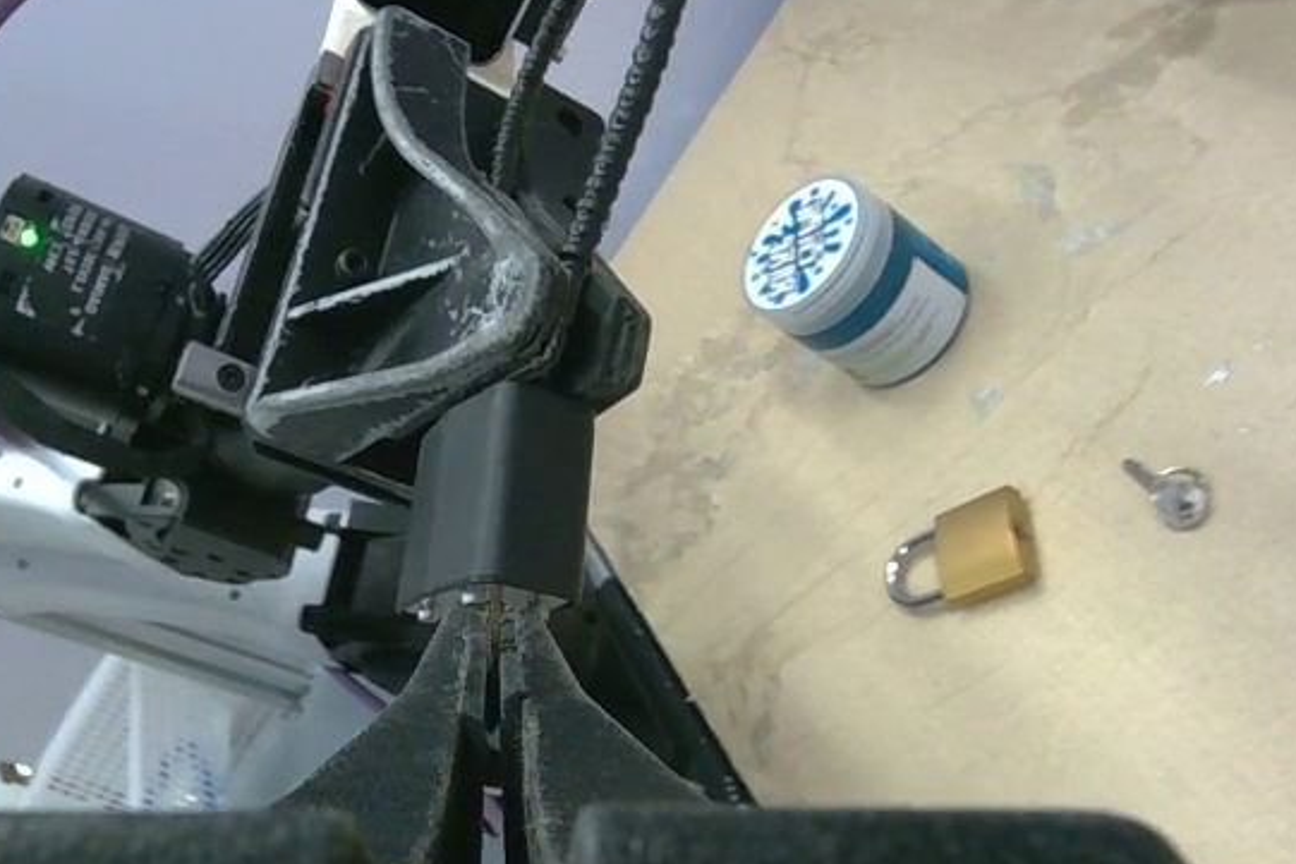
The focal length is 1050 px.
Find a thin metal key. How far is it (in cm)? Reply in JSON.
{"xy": [1182, 491], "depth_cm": 32.8}
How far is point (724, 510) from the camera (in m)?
0.510
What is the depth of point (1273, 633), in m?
0.293
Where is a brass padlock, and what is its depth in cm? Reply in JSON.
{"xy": [976, 539], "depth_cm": 37.1}
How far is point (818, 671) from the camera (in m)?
0.426
